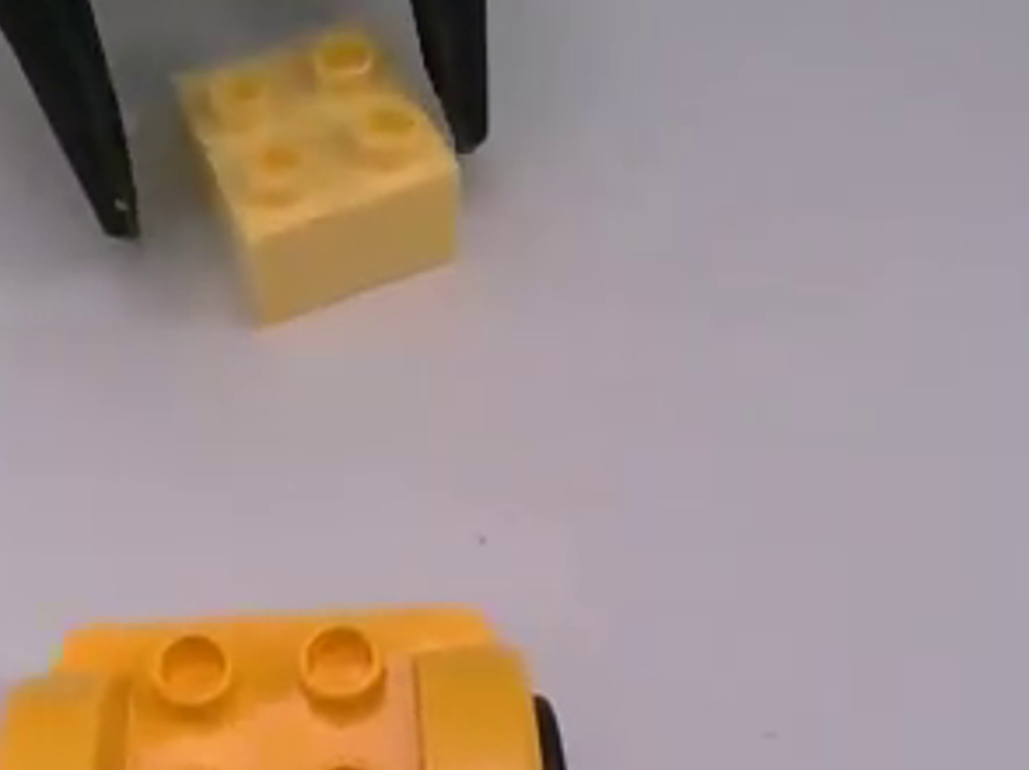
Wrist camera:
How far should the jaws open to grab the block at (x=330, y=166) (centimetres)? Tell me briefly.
The block at (x=330, y=166) has a width of 3.3 centimetres.

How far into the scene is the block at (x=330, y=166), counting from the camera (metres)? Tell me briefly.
Measured from the camera, the block at (x=330, y=166) is 0.192 metres away.

